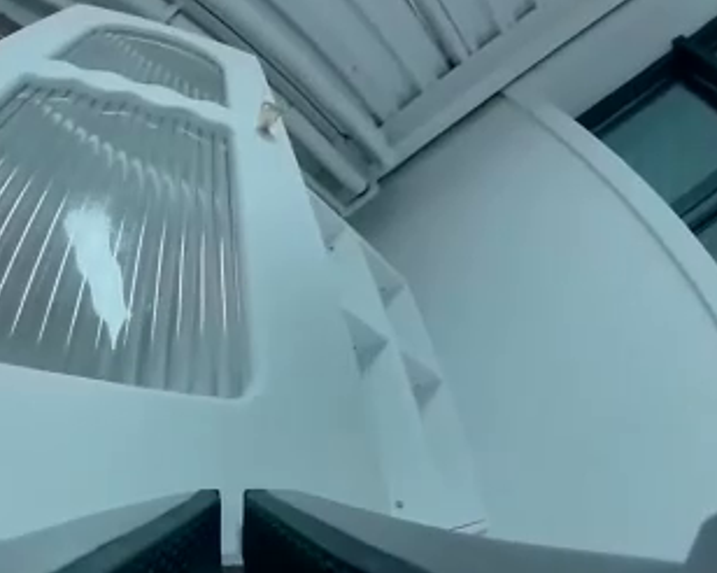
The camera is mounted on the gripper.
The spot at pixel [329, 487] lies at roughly 136 mm from the camera.
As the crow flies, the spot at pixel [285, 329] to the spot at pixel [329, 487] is 74 mm.
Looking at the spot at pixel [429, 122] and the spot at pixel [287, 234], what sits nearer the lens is the spot at pixel [287, 234].
